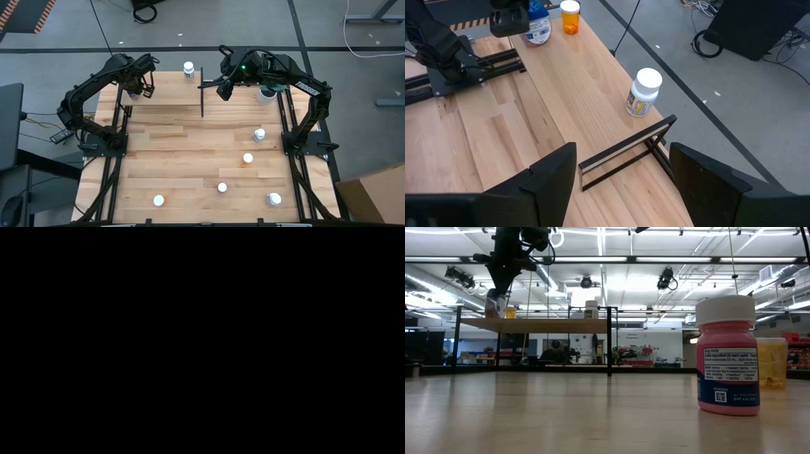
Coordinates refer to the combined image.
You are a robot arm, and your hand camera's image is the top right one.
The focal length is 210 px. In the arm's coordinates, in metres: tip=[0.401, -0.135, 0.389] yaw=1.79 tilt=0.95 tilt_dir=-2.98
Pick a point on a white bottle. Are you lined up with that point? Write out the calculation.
White bottle: at (643, 93)
Going straight down, the gripper lands at: (595, 225)
Offset right in the picture ≈ 0.069 m
Offset up in the picture ≈ 0.182 m
Picture right, in the arm's axes = (cos(yaw), sin(yaw)) = (cos(1.79), sin(1.79)) = (-0.217, 0.976)
Picture up, in the arm's axes = (-sin(yaw), cos(yaw)) = (-0.976, -0.217)
Move = offset right × picture right + offset up × picture up = 0.069 × (-0.217, 0.976) + 0.182 × (-0.976, -0.217) = (-0.193, 0.028) m
Target = tip + move = (0.401, -0.135) + (-0.193, 0.028) = (0.208, -0.107) m
Distance to move = √((-0.193)² + 0.028²) = 0.195 m
Lined up (within 0.02 m)? 0.195 ≥ 0.02, so no
